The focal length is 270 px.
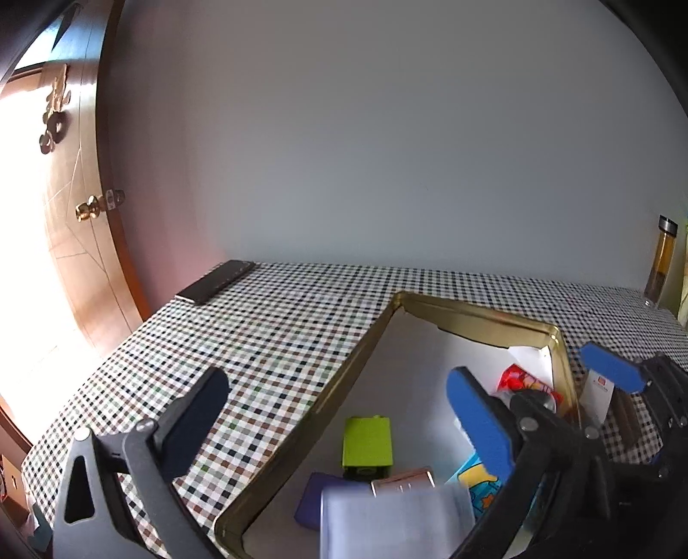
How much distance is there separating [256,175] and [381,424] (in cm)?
47.6

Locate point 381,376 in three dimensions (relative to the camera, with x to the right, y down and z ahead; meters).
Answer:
(0.041, 0.075, 0.230)

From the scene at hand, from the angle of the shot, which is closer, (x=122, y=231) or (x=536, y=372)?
(x=536, y=372)

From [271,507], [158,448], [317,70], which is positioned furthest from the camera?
[317,70]

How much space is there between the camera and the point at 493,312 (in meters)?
0.240

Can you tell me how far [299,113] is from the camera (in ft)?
1.258

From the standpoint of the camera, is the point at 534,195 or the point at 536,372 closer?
the point at 536,372

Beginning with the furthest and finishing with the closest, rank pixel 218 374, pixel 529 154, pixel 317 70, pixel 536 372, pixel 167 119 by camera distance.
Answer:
pixel 167 119, pixel 317 70, pixel 529 154, pixel 536 372, pixel 218 374

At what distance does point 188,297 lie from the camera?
0.390 meters

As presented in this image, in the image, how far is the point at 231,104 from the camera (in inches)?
15.50

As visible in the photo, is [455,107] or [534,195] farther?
[534,195]

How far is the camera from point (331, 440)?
0.582 ft

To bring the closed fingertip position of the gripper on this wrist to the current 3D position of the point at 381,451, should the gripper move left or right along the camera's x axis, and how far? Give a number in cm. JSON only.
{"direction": "right", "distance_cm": 2.8}

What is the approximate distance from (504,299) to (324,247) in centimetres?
33.4

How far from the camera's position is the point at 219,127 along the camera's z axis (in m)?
0.424

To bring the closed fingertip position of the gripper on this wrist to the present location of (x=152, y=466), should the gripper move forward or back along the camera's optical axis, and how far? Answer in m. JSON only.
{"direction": "back", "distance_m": 0.086}

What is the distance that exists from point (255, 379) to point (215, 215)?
426 millimetres

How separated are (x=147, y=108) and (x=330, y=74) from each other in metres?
0.496

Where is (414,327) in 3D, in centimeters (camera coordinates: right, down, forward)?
(8.5, 3.6, 27.6)

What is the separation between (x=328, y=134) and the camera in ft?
1.289

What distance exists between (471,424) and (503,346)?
21.4 cm

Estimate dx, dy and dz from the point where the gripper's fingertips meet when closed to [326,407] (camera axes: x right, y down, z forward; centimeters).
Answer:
(-0.7, 4.8, 4.9)

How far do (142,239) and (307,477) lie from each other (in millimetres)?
792

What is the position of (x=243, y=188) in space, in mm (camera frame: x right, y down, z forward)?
(-188, -214, 479)

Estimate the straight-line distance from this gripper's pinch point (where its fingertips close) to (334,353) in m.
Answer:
0.148

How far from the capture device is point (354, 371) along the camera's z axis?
0.715ft

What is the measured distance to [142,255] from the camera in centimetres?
65.2
